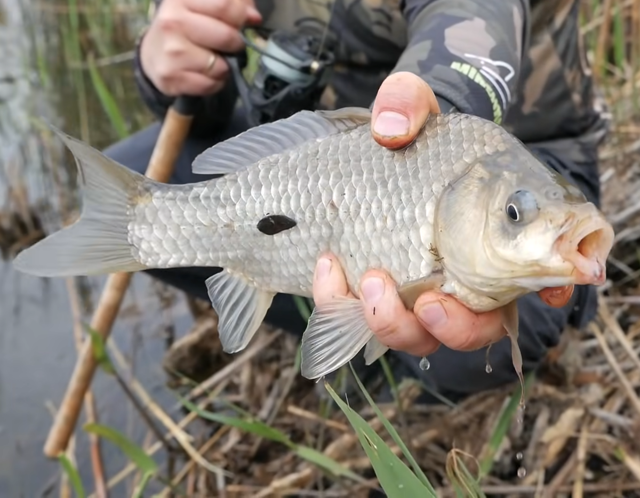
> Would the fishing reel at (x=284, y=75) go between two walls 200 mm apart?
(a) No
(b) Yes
b
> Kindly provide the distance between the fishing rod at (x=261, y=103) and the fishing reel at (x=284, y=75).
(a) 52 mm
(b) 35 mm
b
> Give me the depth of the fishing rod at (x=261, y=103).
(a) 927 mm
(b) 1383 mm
a
